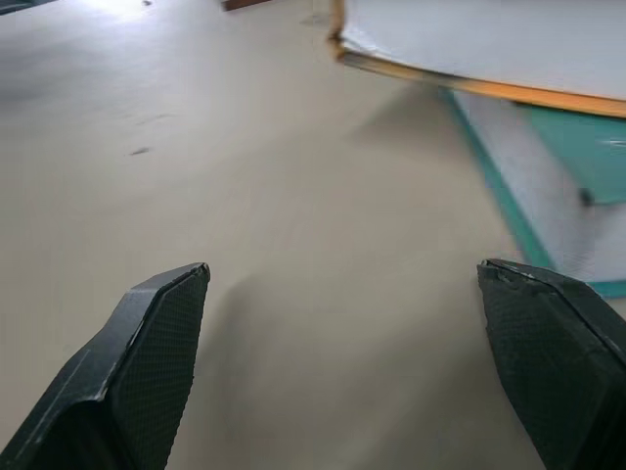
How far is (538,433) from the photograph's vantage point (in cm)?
7.1

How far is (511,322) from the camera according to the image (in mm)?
82

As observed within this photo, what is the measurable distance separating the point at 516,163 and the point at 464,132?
0.03m

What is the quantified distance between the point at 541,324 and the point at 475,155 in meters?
0.08

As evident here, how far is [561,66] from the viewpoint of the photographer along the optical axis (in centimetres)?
9.3

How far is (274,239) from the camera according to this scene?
0.393 ft

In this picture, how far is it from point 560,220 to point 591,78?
0.115 ft

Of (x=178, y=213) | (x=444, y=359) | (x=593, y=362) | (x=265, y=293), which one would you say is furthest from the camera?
(x=178, y=213)

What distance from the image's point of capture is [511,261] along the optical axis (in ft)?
0.32

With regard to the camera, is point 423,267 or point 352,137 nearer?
point 423,267

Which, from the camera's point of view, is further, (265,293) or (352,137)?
(352,137)

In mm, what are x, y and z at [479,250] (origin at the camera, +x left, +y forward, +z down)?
(-47, 105, 4)

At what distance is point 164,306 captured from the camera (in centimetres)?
7.3

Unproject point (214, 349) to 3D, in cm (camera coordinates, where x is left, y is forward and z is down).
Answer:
(2.3, 9.5, 2.8)

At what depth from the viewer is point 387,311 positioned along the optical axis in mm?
96

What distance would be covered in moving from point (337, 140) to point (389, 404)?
0.10 m

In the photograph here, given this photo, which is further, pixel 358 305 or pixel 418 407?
pixel 358 305

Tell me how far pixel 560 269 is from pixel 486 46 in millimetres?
62

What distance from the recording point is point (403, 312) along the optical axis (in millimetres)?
95

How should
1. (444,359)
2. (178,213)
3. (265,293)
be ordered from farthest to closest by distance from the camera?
(178,213), (265,293), (444,359)

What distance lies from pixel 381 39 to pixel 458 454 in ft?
0.37

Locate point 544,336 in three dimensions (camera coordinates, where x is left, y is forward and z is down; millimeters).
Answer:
(-44, 70, 19)

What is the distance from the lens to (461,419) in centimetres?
7.5
